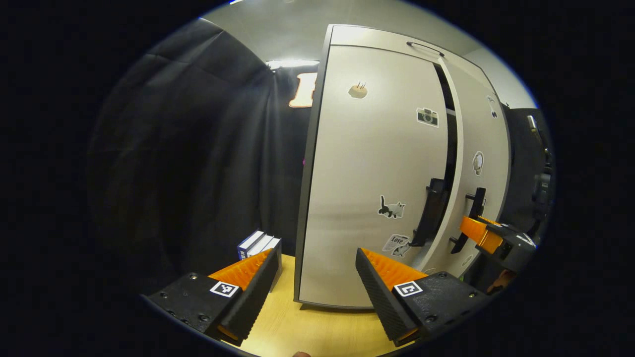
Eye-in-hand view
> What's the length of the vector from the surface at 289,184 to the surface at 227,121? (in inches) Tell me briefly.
Best guess: 21.0 inches.
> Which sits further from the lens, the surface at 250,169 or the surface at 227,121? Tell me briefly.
That's the surface at 250,169.
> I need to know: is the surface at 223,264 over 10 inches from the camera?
yes
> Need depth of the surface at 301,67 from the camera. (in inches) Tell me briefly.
About 32.4 inches.
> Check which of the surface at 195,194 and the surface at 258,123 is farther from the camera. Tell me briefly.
The surface at 258,123, by depth.
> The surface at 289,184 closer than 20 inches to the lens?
no
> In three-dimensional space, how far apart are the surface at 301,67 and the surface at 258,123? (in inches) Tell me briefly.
My estimate is 21.4 inches.
